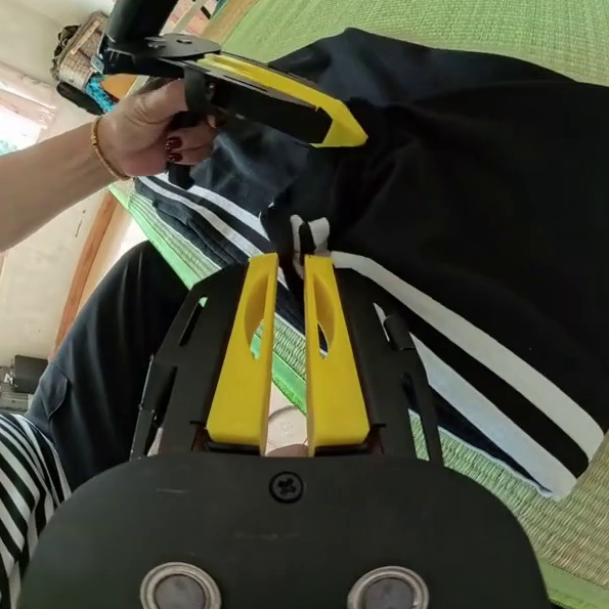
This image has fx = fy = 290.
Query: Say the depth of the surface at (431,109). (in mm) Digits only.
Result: 197
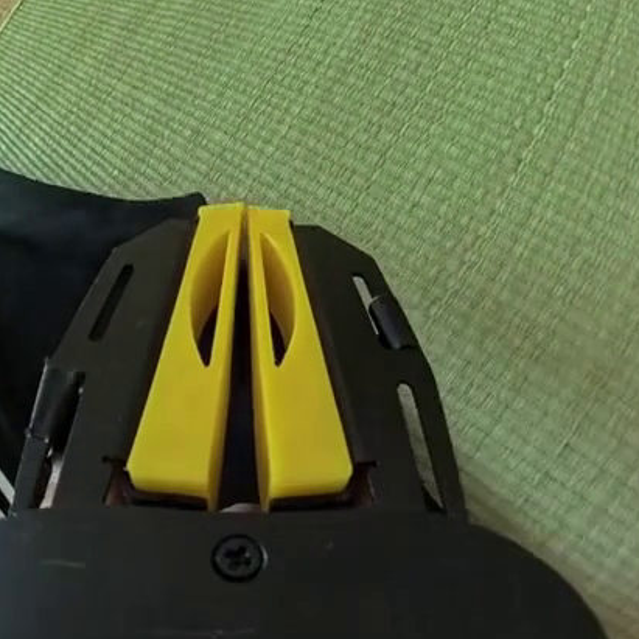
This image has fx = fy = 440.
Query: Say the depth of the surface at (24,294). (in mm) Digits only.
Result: 300
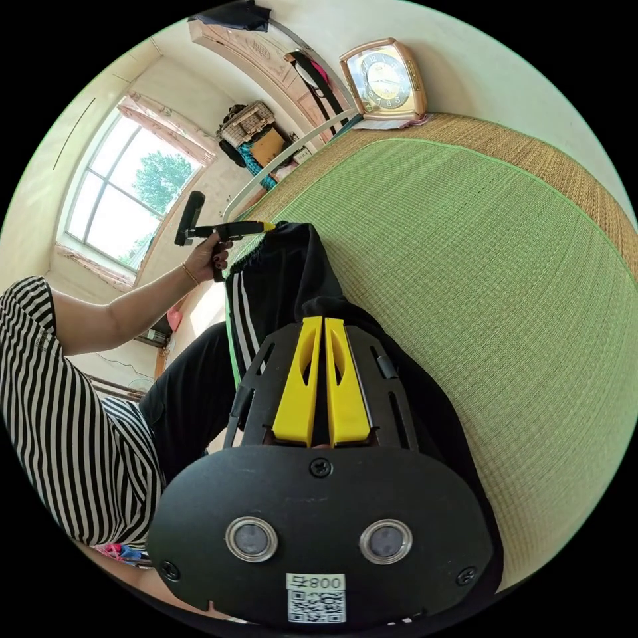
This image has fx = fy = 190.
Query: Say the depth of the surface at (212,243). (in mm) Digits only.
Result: 327
